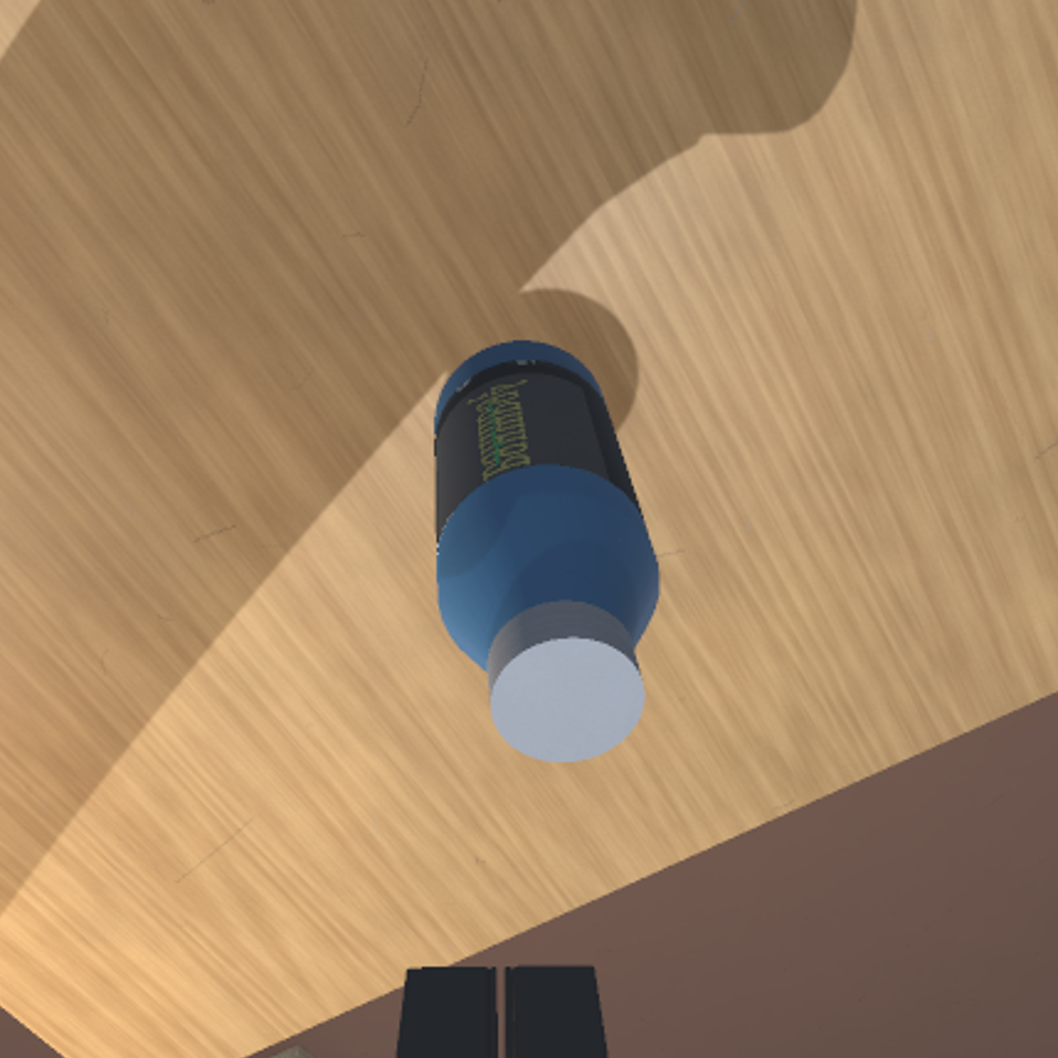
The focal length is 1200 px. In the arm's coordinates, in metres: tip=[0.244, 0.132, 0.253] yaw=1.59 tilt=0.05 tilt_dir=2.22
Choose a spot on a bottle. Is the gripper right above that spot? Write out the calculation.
Bottle: pixel (541, 548)
Going straight down, the gripper lands at: (455, 320)
Offset right in the image ~ 0.015 m
Offset up in the image ~ -0.012 m
Image right, in the arm's axes = (cos(yaw), sin(yaw)) = (cos(1.59), sin(1.59)) = (-0.019, 1.000)
Image up, in the arm's axes = (-sin(yaw), cos(yaw)) = (-1.000, -0.019)
Move = offset right * image right + offset up * image up = 0.015 * (-0.019, 1.000) + (-0.012) * (-1.000, -0.019) = (0.012, 0.015) m
Target = tip + move = (0.244, 0.132) + (0.012, 0.015) = (0.256, 0.147) m
Length of the move = sqrt(0.012**2 + 0.015**2) = 0.019 m
Lined up (within 0.02 m)? 0.019 < 0.02, so yes
